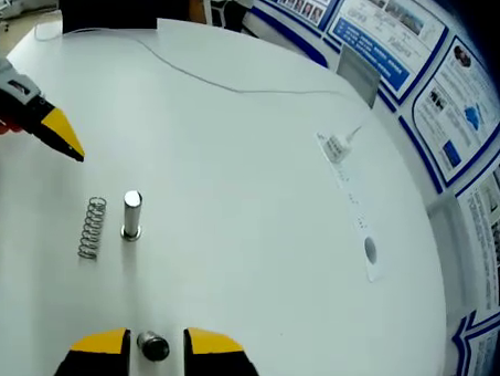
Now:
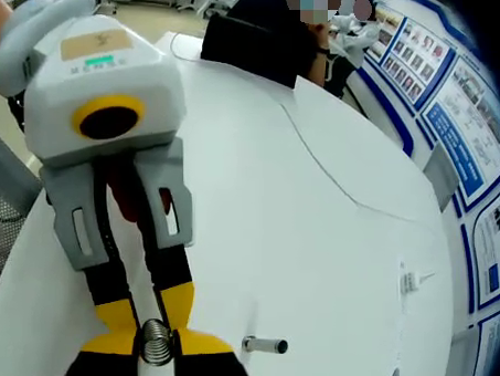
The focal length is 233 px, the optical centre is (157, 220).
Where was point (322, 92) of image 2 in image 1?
[191, 24]
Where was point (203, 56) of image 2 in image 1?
[65, 31]
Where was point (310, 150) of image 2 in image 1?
[172, 65]
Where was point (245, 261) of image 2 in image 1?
[103, 158]
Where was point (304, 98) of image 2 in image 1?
[169, 33]
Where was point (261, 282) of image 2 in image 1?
[125, 171]
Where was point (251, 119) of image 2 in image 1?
[106, 59]
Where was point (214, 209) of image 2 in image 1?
hidden
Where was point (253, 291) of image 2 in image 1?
[118, 181]
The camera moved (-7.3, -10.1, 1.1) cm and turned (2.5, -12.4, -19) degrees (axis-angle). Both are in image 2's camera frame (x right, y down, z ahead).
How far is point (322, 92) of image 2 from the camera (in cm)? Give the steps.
Match in image 1: (191, 24)
Lens distortion: too large to triangulate
Estimated depth ≈ 44.0 cm
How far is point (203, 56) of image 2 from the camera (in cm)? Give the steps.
Match in image 1: (65, 31)
Lens distortion: too large to triangulate
Estimated depth ≈ 40.1 cm
